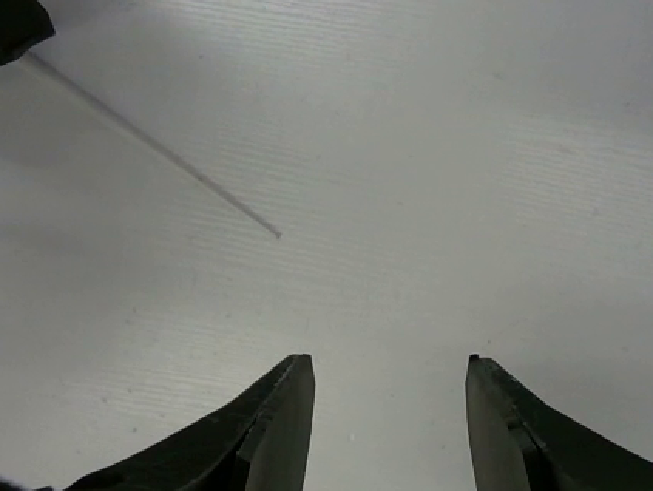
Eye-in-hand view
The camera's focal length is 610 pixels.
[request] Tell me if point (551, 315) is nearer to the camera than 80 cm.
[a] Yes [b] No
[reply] a
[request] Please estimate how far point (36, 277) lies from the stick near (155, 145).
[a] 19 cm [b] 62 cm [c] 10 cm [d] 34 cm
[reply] c
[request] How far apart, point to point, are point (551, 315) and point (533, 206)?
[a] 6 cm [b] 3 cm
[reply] a
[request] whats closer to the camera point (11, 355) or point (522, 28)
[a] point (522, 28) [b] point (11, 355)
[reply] a
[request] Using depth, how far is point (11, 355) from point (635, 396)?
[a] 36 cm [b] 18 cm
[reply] a
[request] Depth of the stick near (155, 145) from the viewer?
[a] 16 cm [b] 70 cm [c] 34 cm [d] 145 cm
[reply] c
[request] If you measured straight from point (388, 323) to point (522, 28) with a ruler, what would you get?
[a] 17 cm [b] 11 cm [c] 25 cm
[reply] a
